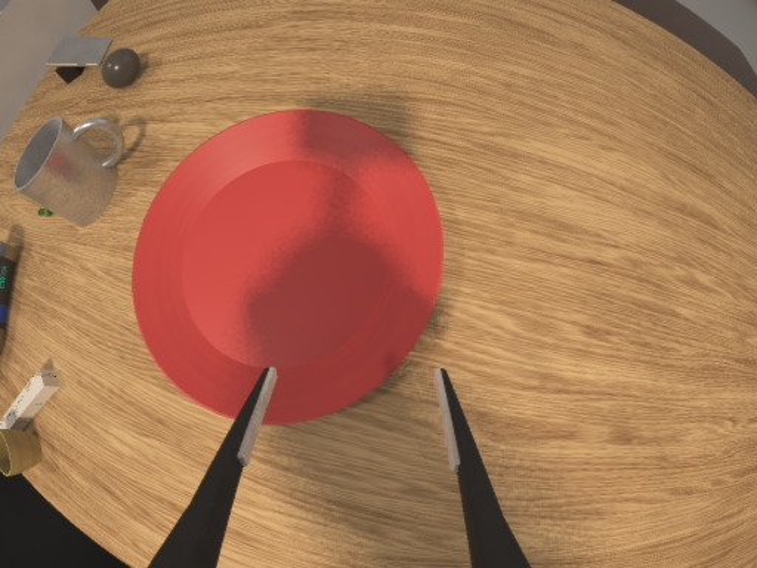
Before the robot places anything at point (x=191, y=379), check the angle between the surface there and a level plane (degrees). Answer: 36
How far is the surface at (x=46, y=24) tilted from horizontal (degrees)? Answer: 90
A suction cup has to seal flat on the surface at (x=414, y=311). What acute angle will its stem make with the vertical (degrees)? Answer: 36
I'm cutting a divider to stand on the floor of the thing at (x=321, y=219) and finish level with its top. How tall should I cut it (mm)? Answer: 22
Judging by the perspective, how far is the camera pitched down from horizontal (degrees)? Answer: 77
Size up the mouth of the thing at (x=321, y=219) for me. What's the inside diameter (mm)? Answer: 214
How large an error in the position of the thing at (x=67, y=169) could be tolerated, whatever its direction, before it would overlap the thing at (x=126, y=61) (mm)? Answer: 103
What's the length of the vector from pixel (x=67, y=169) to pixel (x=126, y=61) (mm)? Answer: 174
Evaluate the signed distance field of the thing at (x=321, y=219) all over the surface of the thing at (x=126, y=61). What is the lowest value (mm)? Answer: 203
